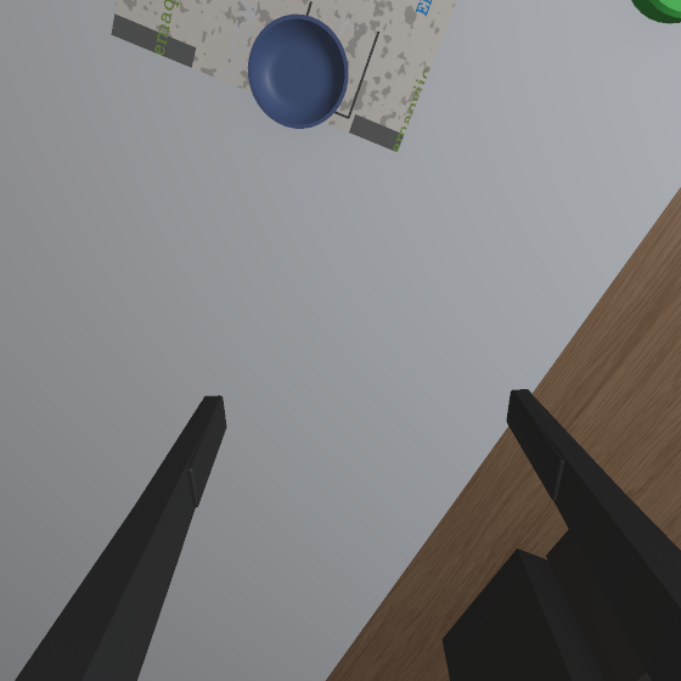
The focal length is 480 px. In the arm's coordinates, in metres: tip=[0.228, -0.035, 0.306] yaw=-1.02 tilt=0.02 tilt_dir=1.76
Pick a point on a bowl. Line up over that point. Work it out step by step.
Bowl: pixel (298, 71)
Spot straight below the gripper: (353, 245)
Error right in the image ≈ -0.043 m
Error up in the image ≈ 0.140 m
Image right, in the arm's axes = (cos(yaw), sin(yaw)) = (cos(-1.02), sin(-1.02)) = (0.523, -0.852)
Image up, in the arm's axes = (-sin(yaw), cos(yaw)) = (0.852, 0.523)
Move = error right · image right + error up · image up = -0.043 · (0.523, -0.852) + 0.140 · (0.852, 0.523) = (0.097, 0.110) m
New position = tip + move = (0.228, -0.035) + (0.097, 0.110) = (0.325, 0.075) m
Length of the move = √(0.097² + 0.110²) = 0.147 m
Already lined up (within 0.02 m)? 0.147 ≥ 0.02, so no
